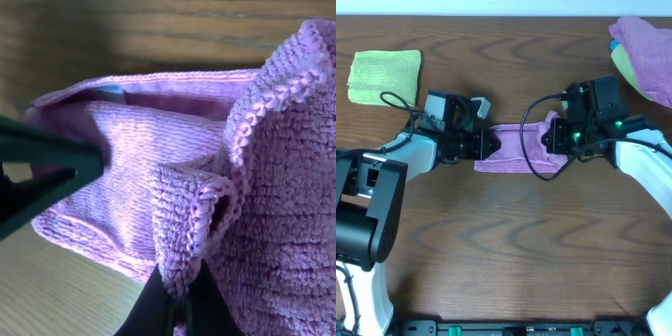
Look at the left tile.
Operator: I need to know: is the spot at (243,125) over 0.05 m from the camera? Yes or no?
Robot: Yes.
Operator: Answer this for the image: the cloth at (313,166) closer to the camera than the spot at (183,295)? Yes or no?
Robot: No.
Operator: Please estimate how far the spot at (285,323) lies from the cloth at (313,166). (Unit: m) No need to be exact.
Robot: I'd say 0.05 m.
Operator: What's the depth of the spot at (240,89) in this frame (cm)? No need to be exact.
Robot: Depth: 16 cm.
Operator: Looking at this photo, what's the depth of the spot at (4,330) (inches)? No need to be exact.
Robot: 11 in or so.
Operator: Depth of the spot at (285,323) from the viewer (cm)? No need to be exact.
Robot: Approximately 10 cm.
